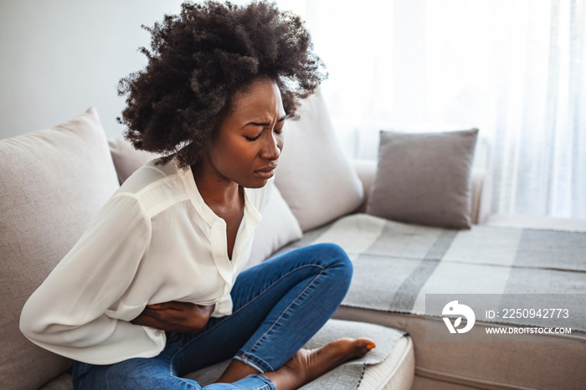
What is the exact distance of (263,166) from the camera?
1074 mm

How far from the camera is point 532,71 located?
2494mm

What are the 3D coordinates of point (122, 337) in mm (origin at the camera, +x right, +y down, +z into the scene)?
(-341, 285, 1074)

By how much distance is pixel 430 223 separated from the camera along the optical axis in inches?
86.7

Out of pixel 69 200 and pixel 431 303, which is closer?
pixel 69 200

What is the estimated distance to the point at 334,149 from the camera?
7.52ft

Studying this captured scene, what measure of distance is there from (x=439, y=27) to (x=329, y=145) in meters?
0.89

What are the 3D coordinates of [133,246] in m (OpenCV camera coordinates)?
(-0.28, 0.09, 0.95)

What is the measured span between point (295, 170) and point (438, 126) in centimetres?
98

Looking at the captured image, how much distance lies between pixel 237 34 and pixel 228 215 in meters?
0.39

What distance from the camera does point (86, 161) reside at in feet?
4.36

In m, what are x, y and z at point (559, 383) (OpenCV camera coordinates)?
(0.67, 0.48, 1.35)

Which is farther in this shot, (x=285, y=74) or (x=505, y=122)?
(x=505, y=122)

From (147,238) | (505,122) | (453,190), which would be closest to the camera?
(147,238)

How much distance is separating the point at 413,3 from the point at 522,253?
1.40 m

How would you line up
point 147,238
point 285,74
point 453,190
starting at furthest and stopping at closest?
point 453,190 → point 285,74 → point 147,238

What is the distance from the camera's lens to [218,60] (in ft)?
3.32

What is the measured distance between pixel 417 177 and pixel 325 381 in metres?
1.16

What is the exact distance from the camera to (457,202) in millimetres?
2148

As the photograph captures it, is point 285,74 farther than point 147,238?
Yes

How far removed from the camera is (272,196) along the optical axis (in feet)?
6.34

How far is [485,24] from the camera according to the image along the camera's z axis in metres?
2.54

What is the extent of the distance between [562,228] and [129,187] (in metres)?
1.81
